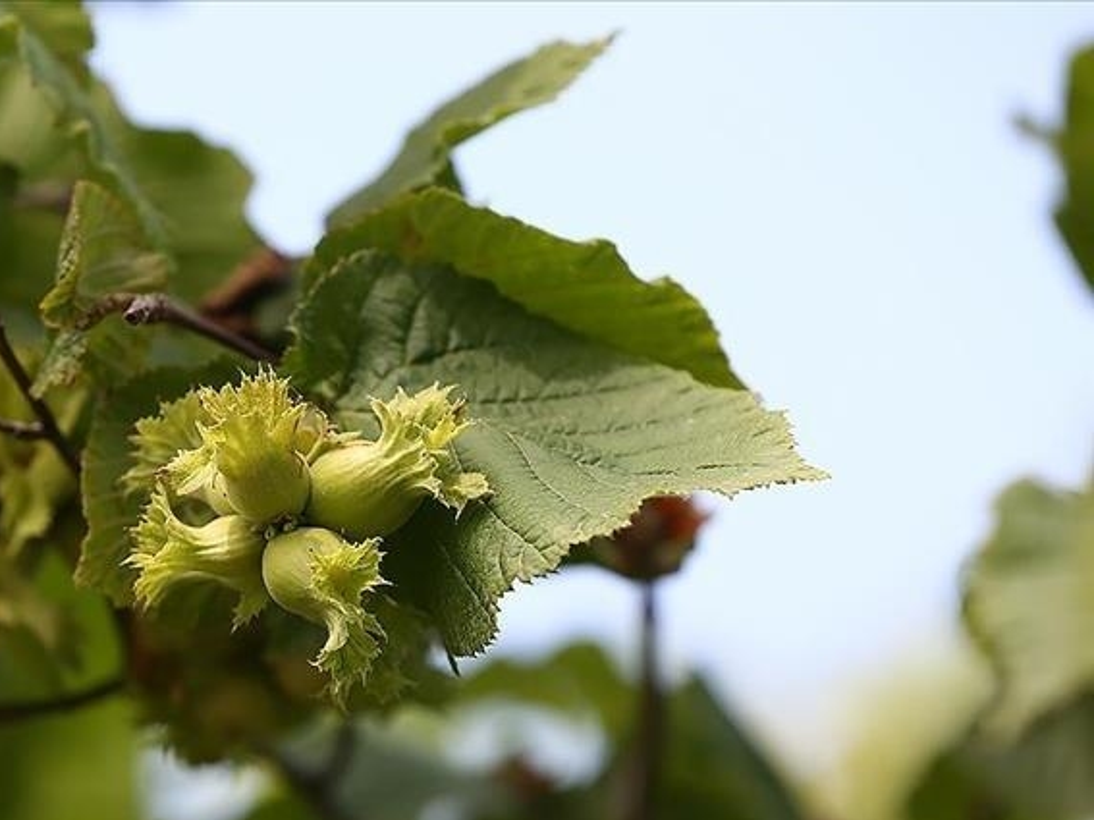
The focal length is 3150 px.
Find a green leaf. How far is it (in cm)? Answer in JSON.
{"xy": [521, 427], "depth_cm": 44.2}
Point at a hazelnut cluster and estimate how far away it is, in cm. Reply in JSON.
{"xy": [290, 504], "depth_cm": 42.0}
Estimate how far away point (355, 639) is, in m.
0.409
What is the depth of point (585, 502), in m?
0.419
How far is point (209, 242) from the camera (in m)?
0.523
